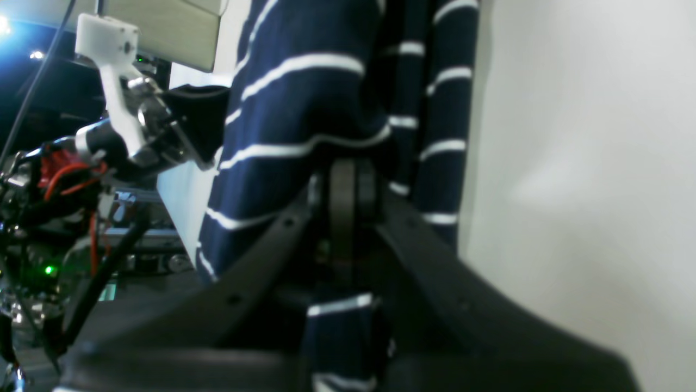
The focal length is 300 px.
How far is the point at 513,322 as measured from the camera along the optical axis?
0.173 ft

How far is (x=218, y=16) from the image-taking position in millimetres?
537

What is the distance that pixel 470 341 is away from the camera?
0.050 metres

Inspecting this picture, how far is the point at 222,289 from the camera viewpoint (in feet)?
0.203

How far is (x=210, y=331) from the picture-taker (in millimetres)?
51

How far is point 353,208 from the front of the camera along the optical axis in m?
0.093

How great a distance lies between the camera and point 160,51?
0.529m

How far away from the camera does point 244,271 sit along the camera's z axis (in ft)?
0.220

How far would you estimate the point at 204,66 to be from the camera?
562 millimetres
